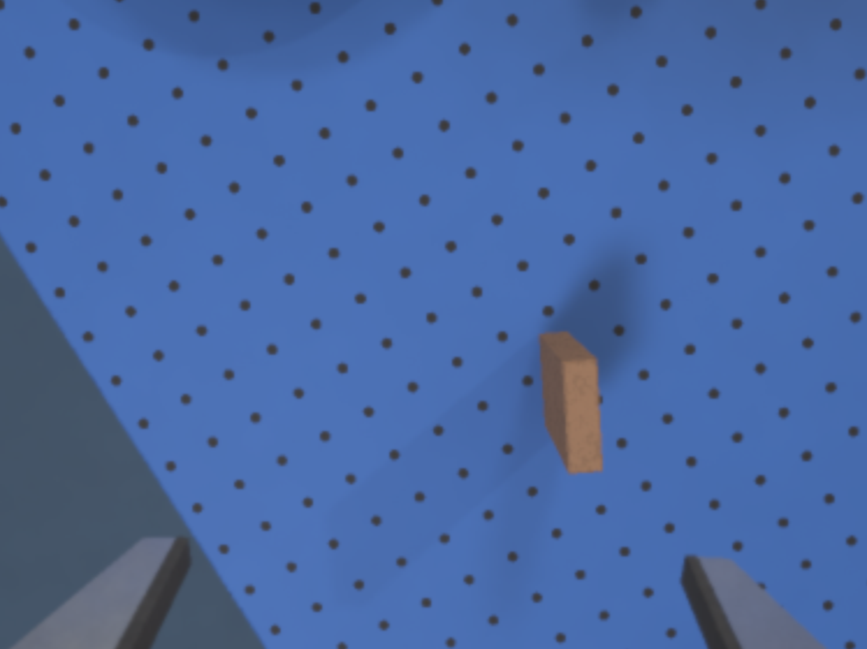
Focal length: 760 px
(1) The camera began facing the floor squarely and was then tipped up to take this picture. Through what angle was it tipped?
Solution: 8 degrees
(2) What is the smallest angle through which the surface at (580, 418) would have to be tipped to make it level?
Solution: 1 degree
